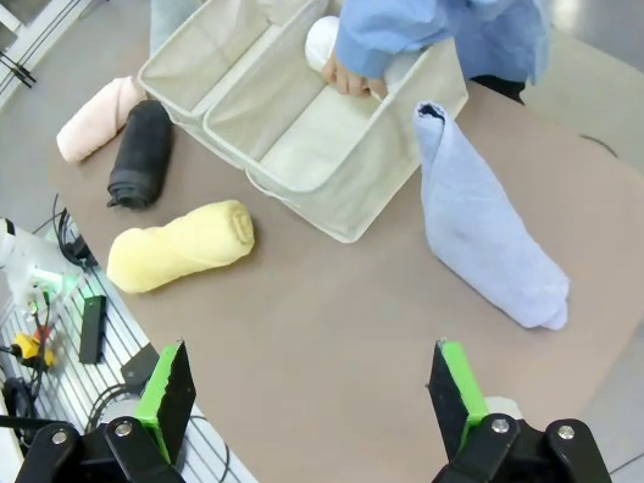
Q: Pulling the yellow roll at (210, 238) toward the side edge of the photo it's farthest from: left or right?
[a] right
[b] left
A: [a]
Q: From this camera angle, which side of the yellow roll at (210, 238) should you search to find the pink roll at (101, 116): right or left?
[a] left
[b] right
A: [a]
